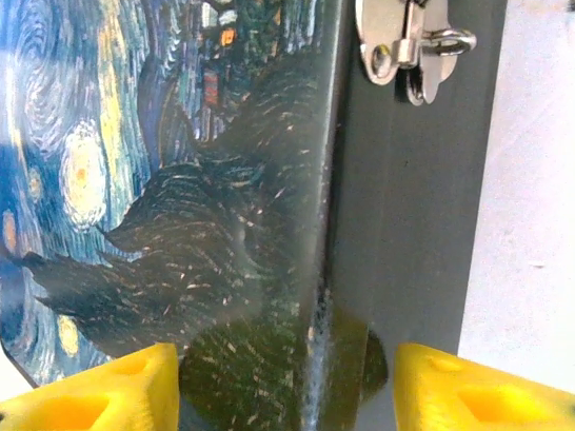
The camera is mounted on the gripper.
does the gripper need to shift right to line up with the painted lid at column 133, row 172
1: No
2: Yes
1
Please say distance from gripper finger tip until the silver hasp at column 407, row 30.
1: 13 centimetres
2: 4 centimetres
3: 7 centimetres
3
From the tips of the fingers, how far forward along the approach axis is the painted lid at column 133, row 172?
1: 4 centimetres
2: 3 centimetres
3: 7 centimetres
2
Camera frame question: should the TCP go up or down to point at the painted lid at column 133, row 172?
1: down
2: up
2
